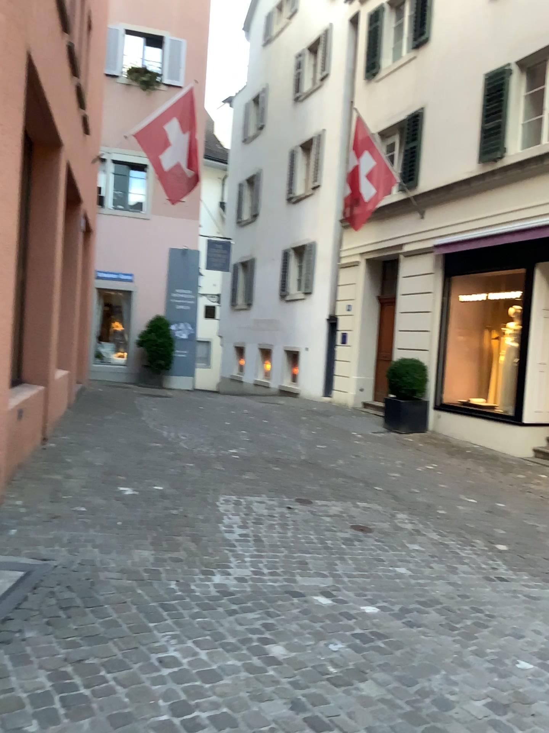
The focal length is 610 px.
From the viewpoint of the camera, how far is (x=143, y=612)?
2857 mm

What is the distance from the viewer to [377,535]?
489cm

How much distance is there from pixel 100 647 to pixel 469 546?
11.1 feet

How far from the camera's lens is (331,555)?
4.24m

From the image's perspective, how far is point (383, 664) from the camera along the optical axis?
8.98 feet

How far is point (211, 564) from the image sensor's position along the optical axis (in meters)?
3.70

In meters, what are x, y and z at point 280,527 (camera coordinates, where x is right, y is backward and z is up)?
(0.05, -4.80, -1.32)

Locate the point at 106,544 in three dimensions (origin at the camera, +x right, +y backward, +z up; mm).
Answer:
(-1034, -3760, -1143)

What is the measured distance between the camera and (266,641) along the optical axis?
2764mm

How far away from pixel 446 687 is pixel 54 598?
1.83m

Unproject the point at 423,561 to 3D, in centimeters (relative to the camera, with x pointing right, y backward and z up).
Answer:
(108, -440, -146)

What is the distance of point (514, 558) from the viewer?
15.9 ft

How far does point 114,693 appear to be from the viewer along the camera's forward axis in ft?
7.24

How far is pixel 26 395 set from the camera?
434 centimetres
